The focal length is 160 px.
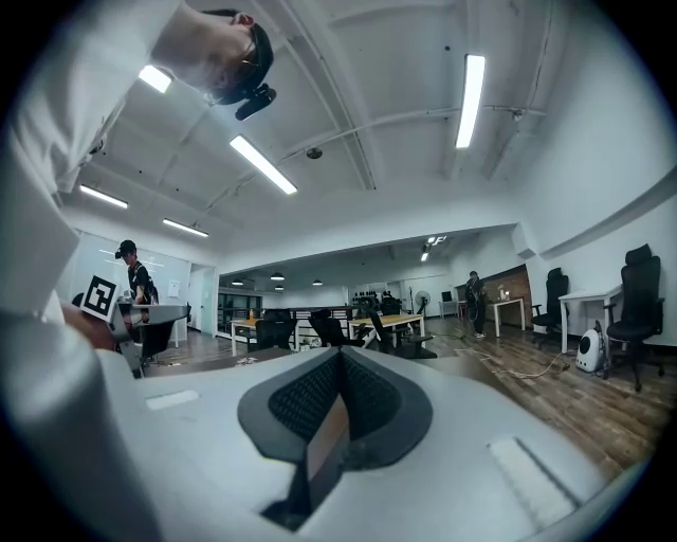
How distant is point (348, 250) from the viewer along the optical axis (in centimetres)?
310.9

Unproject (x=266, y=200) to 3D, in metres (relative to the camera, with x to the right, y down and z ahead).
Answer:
(-1.844, -1.587, 3.451)

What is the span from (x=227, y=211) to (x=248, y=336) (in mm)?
3561

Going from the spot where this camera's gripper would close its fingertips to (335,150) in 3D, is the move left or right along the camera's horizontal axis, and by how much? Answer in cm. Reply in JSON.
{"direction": "left", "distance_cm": 11.0}

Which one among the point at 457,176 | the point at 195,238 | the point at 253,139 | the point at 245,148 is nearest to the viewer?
the point at 245,148

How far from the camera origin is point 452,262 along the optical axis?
434.4 centimetres

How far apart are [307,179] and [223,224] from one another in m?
3.290

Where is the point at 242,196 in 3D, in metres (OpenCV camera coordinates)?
(-2.324, -1.634, 3.173)

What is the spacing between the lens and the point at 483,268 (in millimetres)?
3580

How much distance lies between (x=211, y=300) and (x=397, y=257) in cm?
594.8

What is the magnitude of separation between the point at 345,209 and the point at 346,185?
52.5cm

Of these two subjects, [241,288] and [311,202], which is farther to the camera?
[241,288]

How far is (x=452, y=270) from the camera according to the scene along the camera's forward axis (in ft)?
14.156

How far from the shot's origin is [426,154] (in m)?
2.229

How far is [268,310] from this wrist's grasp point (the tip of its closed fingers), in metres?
1.858

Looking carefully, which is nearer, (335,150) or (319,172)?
(335,150)

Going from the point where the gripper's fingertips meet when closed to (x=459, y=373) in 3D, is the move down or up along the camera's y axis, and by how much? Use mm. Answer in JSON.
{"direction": "down", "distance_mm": 331}

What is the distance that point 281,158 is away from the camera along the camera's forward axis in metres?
2.380

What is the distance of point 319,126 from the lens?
1.868 metres

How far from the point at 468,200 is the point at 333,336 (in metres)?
3.170

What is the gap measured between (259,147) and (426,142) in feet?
8.906

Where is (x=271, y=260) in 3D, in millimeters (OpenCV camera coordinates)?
(-1745, -142, 3691)

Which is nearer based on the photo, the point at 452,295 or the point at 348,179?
the point at 348,179

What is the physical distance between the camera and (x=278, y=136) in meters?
1.936

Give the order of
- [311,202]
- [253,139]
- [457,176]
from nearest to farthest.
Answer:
[253,139]
[457,176]
[311,202]

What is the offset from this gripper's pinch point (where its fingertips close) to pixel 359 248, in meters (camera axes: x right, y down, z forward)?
(0.320, -0.410, 2.939)

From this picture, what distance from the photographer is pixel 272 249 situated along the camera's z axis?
12.235 feet
